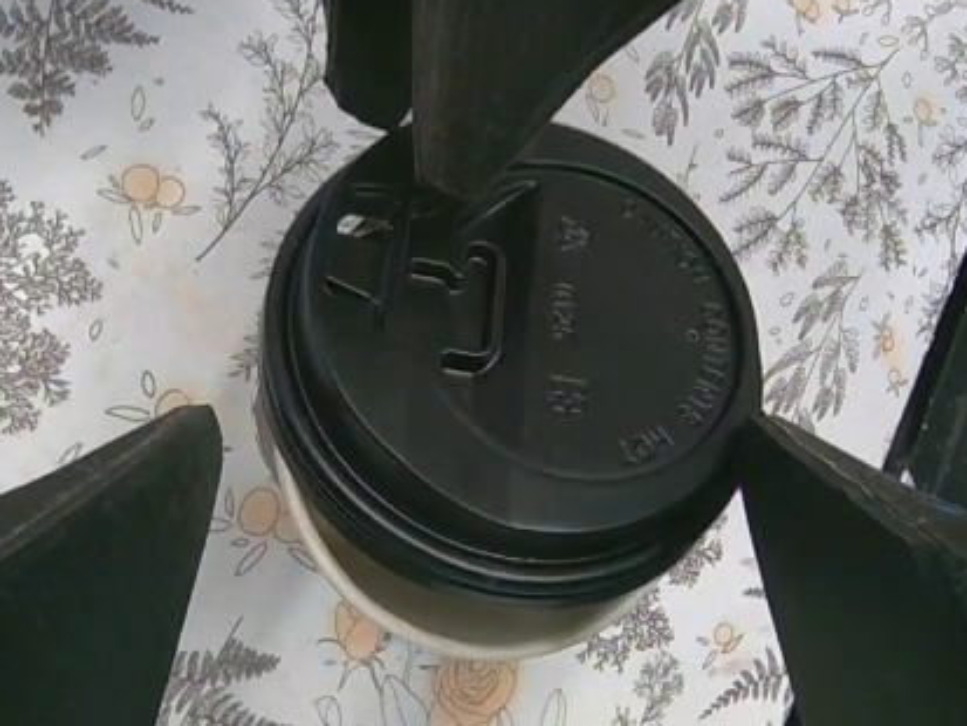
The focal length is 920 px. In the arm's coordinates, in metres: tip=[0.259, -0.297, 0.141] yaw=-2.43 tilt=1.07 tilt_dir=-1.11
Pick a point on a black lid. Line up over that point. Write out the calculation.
Black lid: at (513, 385)
Going straight down, the gripper lands at: (478, 433)
Gap right in the image ≈ 0.003 m
Gap up in the image ≈ 0.008 m
Image right, in the arm's axes = (cos(yaw), sin(yaw)) = (cos(-2.43), sin(-2.43)) = (-0.757, -0.653)
Image up, in the arm's axes = (-sin(yaw), cos(yaw)) = (0.653, -0.757)
Move = gap right * image right + gap up * image up = 0.003 * (-0.757, -0.653) + 0.008 * (0.653, -0.757) = (0.003, -0.008) m
New position = tip + move = (0.259, -0.297) + (0.003, -0.008) = (0.262, -0.305) m
Distance to move = sqrt(0.003^2 + (-0.008)^2) = 0.009 m
Lined up before the move (within 0.02 m)? 0.009 < 0.02, so yes
